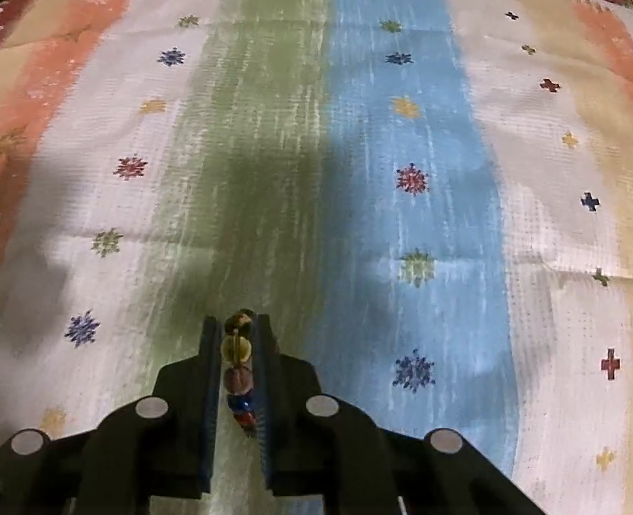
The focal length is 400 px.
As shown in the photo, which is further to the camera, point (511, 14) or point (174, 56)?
point (511, 14)

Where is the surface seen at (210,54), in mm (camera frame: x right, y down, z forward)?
(-84, -171, 299)

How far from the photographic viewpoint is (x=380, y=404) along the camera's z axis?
197mm

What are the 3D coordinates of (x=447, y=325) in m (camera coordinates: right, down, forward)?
(0.074, 0.038, 0.214)

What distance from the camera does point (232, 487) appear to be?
178 mm

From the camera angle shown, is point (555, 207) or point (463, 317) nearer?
point (463, 317)

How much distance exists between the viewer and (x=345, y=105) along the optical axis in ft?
0.904

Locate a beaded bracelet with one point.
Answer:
(240, 366)

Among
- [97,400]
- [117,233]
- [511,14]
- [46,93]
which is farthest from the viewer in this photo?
[511,14]

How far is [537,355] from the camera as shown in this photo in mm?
205

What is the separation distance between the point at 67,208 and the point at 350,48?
256 mm

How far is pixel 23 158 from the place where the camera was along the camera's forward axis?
254mm

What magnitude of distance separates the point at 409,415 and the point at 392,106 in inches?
8.11

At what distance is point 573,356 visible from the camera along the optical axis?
205 mm

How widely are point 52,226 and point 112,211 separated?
0.048 meters

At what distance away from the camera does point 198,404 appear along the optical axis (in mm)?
83

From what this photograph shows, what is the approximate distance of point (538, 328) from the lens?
0.694ft

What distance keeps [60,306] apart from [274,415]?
0.642 feet
